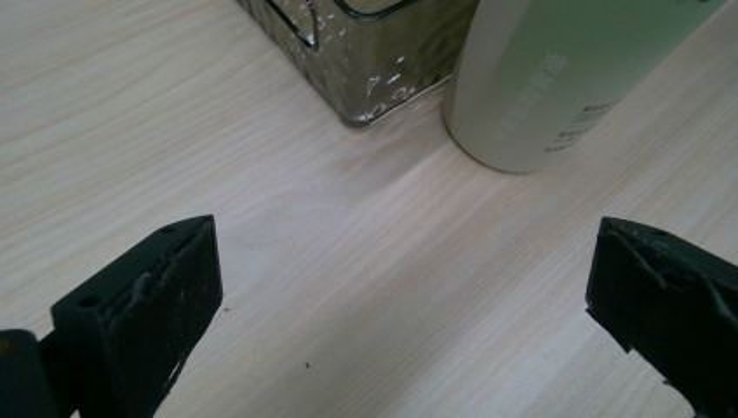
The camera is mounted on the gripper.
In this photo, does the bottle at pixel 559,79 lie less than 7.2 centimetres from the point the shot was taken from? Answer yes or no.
no
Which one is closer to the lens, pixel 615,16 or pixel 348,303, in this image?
pixel 615,16
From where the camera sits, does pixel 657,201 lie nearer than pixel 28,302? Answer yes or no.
no
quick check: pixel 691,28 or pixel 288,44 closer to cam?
pixel 691,28
